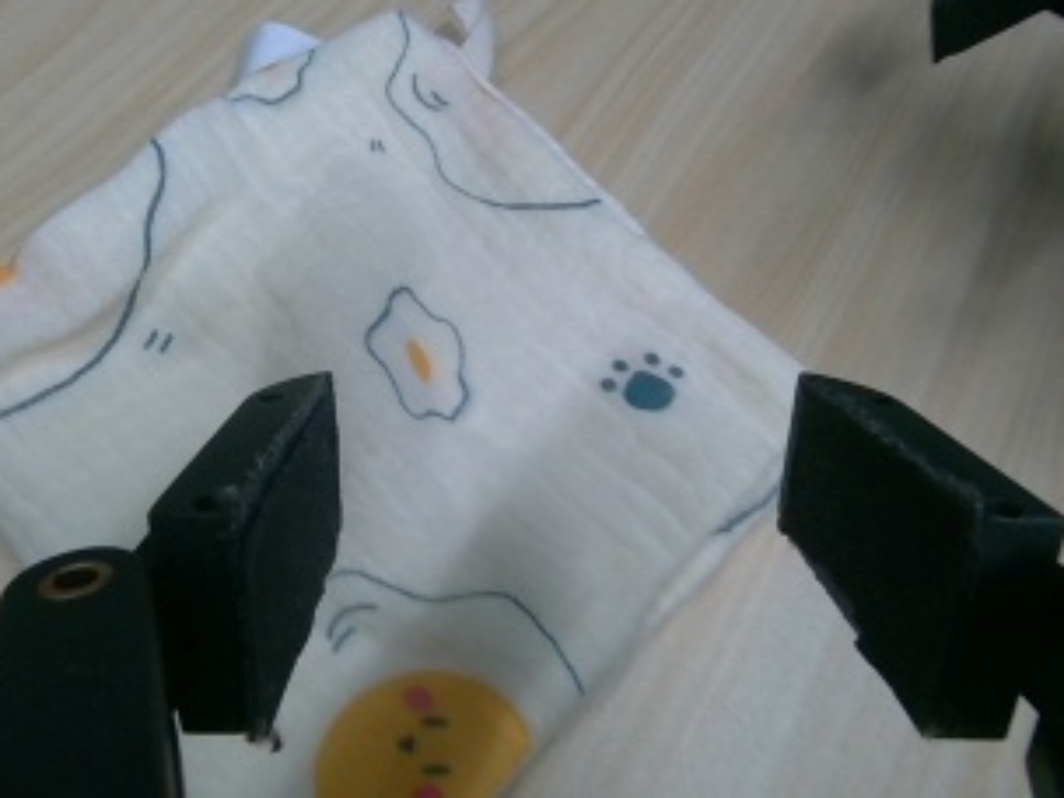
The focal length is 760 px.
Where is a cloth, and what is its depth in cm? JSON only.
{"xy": [355, 229], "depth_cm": 17.2}
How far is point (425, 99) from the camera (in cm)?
18.8
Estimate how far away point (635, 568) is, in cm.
15.0
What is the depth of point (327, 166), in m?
0.175
